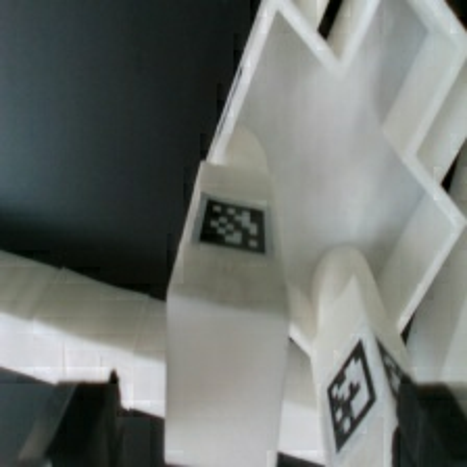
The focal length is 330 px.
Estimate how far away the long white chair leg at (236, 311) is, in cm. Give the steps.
Physical span ≈ 2.7 cm
Endpoints: (167, 310), (286, 312)
Apparent span = sqrt((286 - 167)^2 + (312 - 310)^2) = 119 px
Depth = focal length * physical span / apparent span = 330 * 2.7 / 119 = 7.5 cm
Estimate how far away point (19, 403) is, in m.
0.21
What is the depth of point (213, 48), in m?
0.16
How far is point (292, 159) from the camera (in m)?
0.17
